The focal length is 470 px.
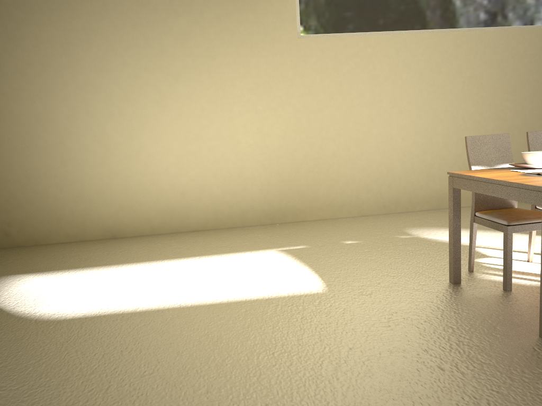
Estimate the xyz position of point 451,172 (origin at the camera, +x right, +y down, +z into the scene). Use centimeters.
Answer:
(123, -21, 319)

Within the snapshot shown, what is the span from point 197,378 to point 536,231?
3.86m

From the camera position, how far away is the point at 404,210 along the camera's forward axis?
6020 millimetres

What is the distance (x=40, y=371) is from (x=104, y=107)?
11.8ft

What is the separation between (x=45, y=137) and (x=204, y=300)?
3247mm

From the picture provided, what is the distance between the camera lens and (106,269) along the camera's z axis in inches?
168

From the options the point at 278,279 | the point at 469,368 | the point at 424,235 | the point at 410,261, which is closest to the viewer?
the point at 469,368

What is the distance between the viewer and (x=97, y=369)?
240 centimetres

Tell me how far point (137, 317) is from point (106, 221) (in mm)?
2754

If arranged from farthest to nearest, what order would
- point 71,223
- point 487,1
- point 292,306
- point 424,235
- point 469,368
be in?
point 487,1 → point 71,223 → point 424,235 → point 292,306 → point 469,368

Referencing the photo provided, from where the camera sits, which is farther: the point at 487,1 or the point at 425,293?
the point at 487,1

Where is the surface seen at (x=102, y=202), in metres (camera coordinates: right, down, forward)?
(-1.98, 0.00, 5.51)

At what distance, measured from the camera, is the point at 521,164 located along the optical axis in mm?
3222

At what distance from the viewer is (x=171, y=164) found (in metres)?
5.56

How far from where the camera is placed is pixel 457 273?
3.29m

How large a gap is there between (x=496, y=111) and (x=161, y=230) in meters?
4.47

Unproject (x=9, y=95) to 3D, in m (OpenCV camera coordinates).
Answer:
(-2.91, -1.20, 5.22)

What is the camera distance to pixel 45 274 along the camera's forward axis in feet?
13.9

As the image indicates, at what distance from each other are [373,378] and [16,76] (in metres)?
5.00

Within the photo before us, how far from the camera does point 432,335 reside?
254 centimetres

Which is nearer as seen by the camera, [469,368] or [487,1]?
[469,368]

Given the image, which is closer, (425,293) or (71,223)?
(425,293)

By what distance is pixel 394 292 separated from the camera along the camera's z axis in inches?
127
